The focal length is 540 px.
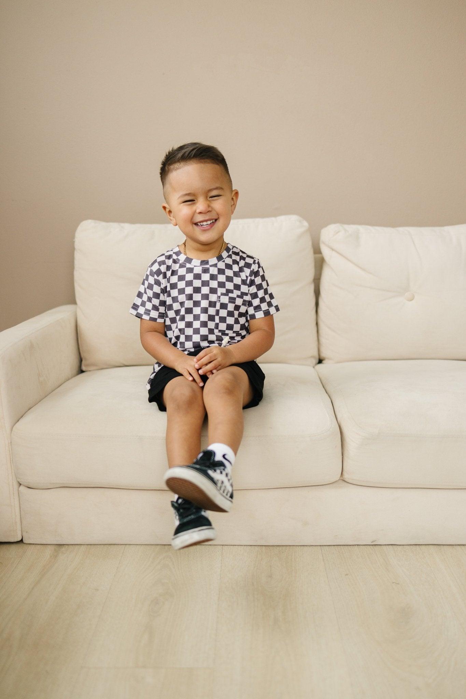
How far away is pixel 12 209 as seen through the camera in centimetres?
214

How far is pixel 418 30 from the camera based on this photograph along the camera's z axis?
2.02 meters

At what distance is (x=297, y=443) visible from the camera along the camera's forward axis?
1.30 meters

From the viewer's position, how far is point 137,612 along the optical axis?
117 cm

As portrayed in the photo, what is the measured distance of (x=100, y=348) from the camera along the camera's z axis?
181cm

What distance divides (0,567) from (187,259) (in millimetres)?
940

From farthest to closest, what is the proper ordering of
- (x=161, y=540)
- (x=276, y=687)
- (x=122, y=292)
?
(x=122, y=292)
(x=161, y=540)
(x=276, y=687)

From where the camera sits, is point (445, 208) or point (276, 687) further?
point (445, 208)

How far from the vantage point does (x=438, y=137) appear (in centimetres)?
211

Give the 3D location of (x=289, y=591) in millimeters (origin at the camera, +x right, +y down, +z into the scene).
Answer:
(130, 556, 1230)

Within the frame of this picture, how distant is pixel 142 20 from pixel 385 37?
92cm

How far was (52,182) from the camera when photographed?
2123 mm

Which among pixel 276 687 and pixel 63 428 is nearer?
pixel 276 687

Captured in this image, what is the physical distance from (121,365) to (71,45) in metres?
1.23

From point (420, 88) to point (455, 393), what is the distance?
1.29 metres

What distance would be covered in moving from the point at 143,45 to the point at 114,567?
1824 mm

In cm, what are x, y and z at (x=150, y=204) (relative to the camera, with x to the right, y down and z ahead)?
(-33, -58, 213)

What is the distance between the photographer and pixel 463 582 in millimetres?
1257

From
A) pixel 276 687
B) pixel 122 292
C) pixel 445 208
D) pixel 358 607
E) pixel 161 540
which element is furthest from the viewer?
pixel 445 208

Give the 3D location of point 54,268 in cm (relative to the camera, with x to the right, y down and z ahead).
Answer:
(-73, -33, 219)

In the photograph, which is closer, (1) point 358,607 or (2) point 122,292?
(1) point 358,607

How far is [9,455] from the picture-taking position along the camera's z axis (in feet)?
4.50

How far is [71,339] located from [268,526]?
2.98 ft
